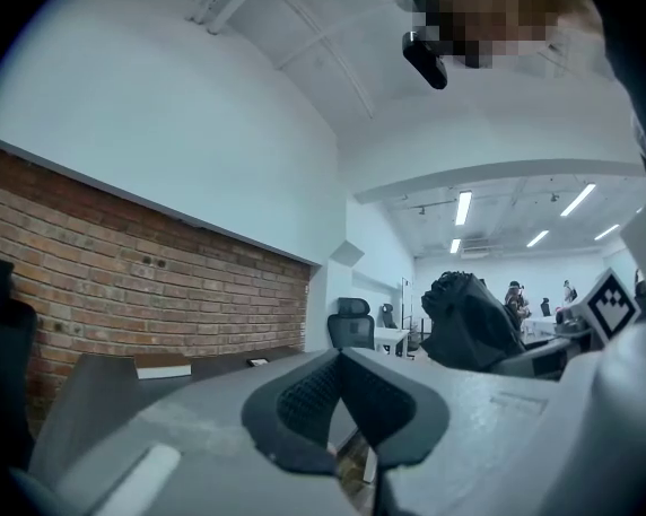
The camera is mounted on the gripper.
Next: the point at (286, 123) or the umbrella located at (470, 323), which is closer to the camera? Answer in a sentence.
The umbrella located at (470, 323) is nearer.

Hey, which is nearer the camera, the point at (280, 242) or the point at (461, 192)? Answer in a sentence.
The point at (280, 242) is closer.

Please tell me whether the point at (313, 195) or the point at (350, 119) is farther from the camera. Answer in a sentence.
The point at (350, 119), it's more distant.

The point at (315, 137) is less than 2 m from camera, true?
Yep.

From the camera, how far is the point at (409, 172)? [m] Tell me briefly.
Roughly 1.22 m from the viewpoint.

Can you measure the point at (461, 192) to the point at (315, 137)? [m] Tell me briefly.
roughly 2.37 m

